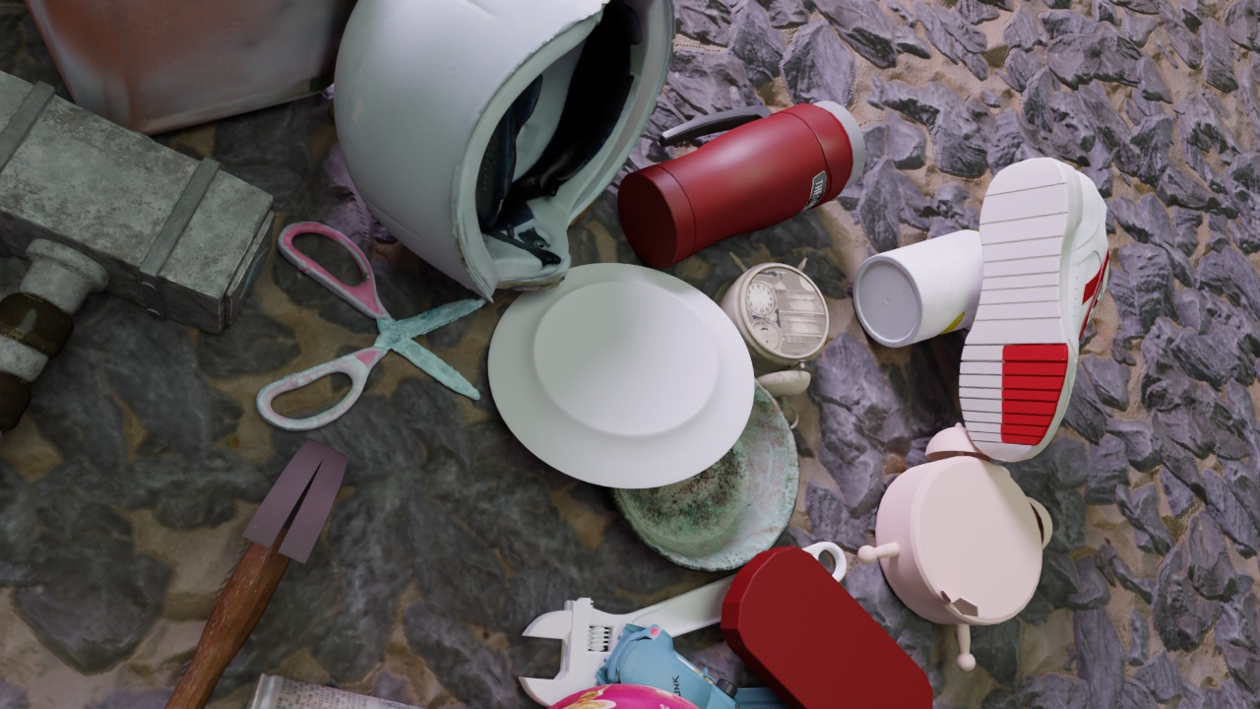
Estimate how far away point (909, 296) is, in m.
0.731
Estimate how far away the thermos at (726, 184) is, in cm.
72.5
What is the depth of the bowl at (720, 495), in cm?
65.9
